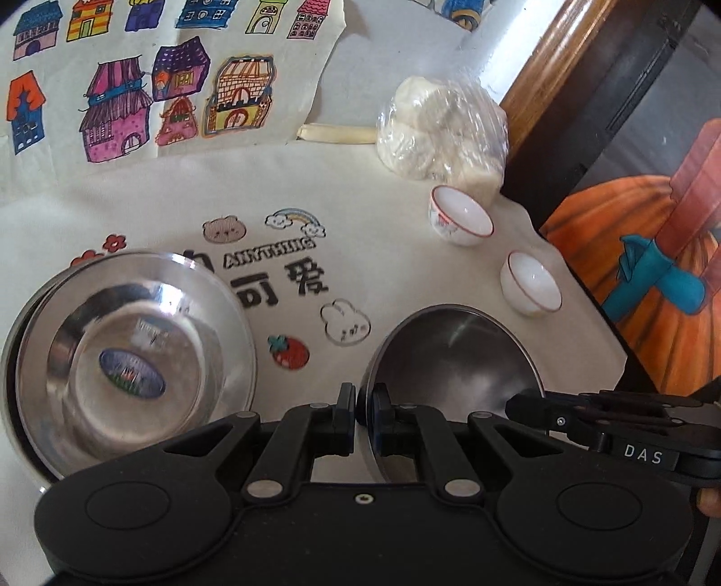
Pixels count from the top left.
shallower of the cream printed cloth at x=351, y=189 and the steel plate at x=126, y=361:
The steel plate
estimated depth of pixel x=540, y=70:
41.4cm
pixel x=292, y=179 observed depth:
35.1cm
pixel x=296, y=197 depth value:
33.5cm
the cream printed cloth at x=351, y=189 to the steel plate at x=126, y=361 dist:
30.4cm
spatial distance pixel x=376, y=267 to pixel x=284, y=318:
11.1cm
